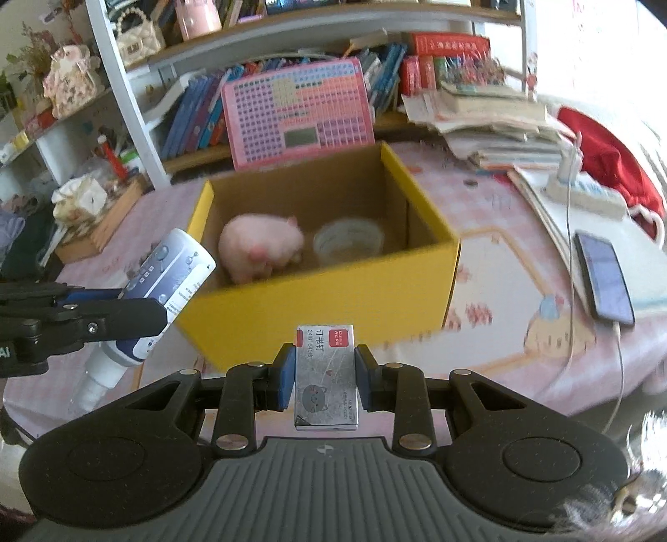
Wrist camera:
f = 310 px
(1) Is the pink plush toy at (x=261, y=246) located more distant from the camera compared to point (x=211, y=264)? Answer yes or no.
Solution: Yes
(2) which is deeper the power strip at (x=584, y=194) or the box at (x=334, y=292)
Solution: The power strip
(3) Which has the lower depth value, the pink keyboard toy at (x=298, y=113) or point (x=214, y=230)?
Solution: Point (x=214, y=230)
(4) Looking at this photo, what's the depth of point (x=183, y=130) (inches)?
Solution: About 27.4 inches
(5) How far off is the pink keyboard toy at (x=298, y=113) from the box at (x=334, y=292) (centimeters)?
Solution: About 53.9 centimeters
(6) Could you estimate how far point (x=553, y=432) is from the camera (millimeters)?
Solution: About 47 millimeters
